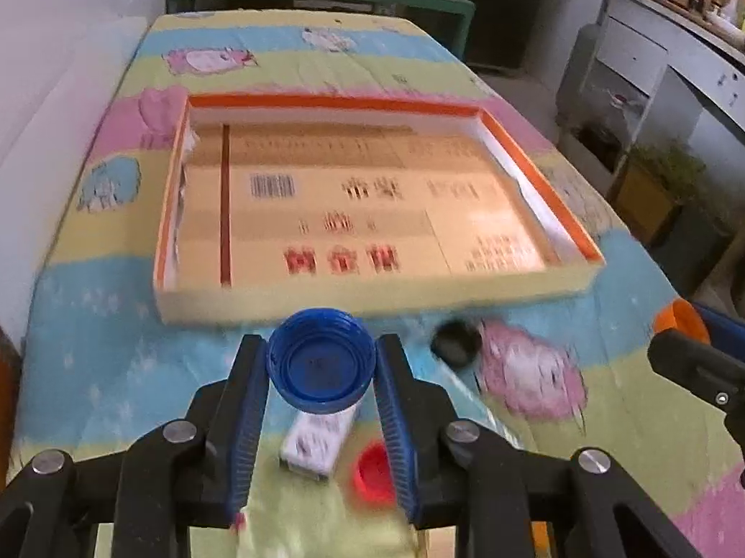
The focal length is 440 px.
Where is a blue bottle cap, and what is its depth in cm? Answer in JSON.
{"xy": [321, 355], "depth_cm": 12.5}
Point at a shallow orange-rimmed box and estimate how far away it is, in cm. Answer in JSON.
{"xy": [218, 271], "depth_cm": 26.7}
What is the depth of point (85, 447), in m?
0.174
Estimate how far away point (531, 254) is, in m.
0.314
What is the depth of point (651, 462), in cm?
18.8
